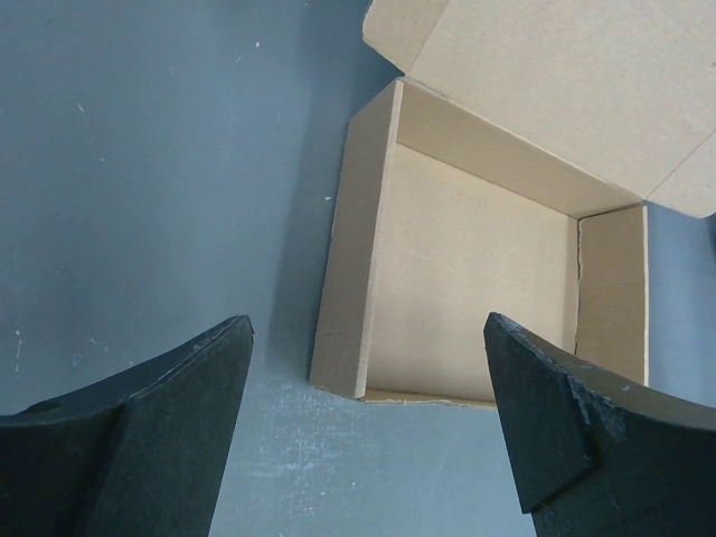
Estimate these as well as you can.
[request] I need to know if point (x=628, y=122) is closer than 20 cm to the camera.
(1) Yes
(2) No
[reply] (2) No
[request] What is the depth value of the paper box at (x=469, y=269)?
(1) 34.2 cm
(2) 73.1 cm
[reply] (1) 34.2 cm
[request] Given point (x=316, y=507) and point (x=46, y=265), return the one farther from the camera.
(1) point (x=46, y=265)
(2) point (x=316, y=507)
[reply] (2) point (x=316, y=507)
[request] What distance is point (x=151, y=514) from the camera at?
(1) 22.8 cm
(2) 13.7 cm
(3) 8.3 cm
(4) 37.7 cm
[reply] (3) 8.3 cm
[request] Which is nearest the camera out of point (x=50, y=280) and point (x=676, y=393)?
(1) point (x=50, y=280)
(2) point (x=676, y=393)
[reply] (1) point (x=50, y=280)
